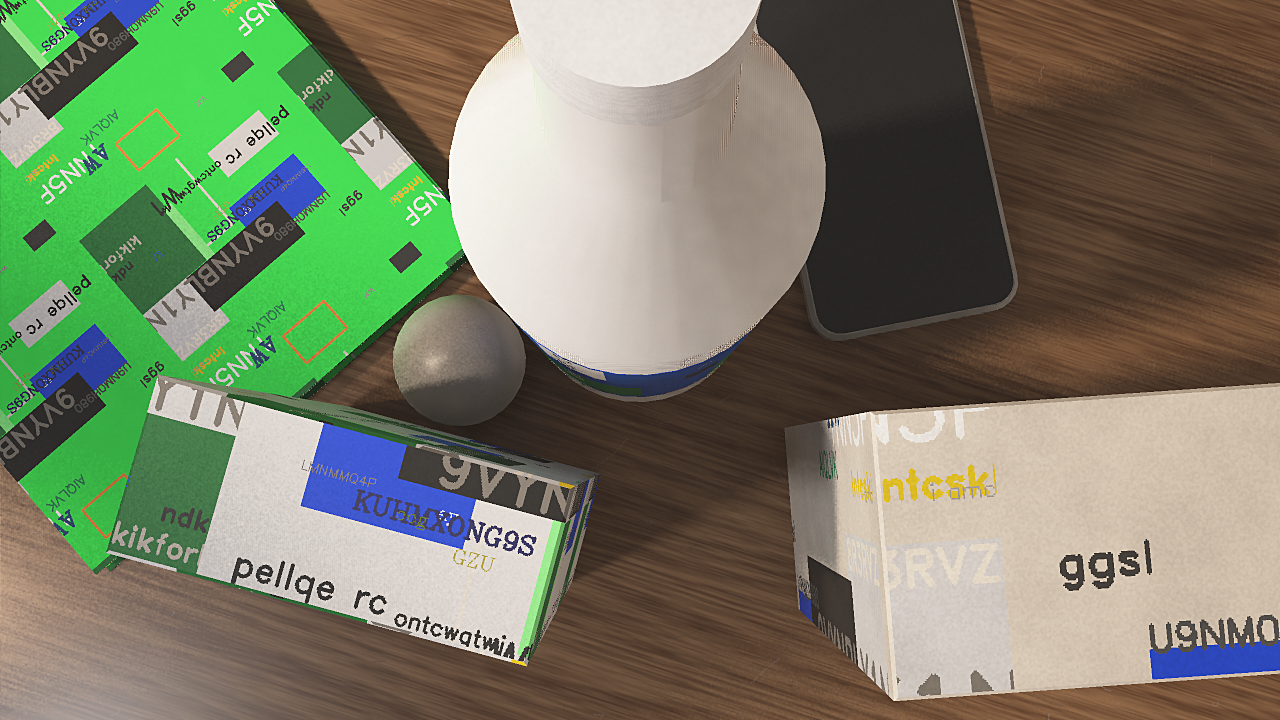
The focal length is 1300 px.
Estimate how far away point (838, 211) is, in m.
0.44
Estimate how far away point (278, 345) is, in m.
0.43
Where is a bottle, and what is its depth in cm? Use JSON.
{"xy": [637, 186], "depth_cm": 19.7}
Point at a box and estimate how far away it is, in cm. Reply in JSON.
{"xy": [354, 515], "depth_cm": 26.6}
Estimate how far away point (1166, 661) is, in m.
0.27
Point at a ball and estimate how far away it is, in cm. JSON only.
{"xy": [459, 360], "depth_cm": 40.2}
